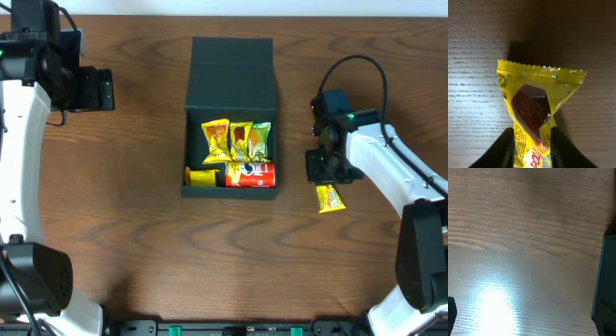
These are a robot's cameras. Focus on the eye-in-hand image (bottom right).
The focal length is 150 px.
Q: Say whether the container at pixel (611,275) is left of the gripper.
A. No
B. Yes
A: A
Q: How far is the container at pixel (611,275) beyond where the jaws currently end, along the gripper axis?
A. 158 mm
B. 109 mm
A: A
